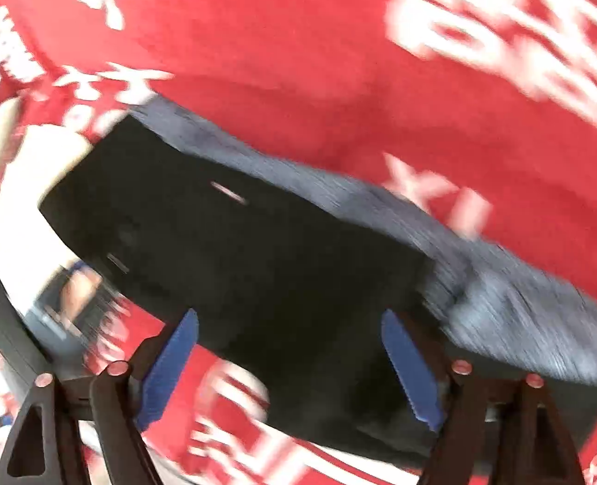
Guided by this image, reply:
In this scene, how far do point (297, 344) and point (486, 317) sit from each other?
13.3 cm

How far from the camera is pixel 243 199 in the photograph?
23.6 cm

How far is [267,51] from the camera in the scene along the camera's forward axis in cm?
18.3

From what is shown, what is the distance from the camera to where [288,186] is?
221mm

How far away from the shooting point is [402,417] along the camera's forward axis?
160 mm

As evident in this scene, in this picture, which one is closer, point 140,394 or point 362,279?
point 140,394

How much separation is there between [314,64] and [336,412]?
25.1 centimetres

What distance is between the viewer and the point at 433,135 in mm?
191

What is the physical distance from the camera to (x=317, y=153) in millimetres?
258

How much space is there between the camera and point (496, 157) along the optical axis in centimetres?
17.0

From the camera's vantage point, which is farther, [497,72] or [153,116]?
[153,116]

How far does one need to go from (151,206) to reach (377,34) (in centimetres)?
24.0

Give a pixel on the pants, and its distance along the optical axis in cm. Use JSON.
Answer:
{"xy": [250, 252], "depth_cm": 22.8}

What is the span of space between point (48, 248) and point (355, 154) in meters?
0.427

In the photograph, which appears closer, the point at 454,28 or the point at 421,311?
the point at 454,28

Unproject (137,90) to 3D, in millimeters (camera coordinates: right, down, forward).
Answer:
(-228, -216, 317)

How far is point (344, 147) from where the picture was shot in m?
0.253

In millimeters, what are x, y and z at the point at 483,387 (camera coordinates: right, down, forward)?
(53, 41, 61)
